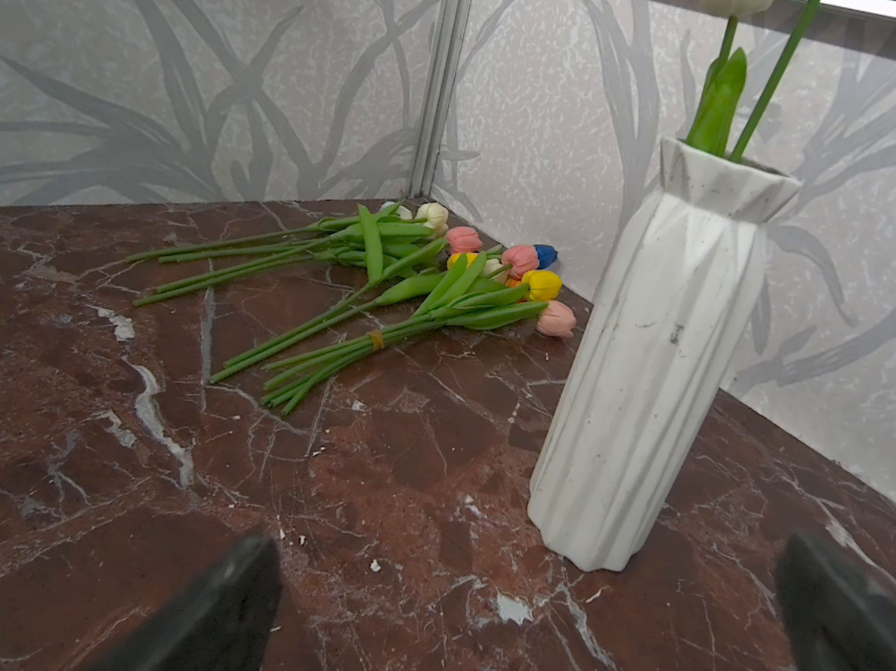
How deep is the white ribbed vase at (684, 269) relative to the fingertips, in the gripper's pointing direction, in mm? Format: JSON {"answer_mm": 158}
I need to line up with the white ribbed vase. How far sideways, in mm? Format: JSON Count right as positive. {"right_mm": 82}
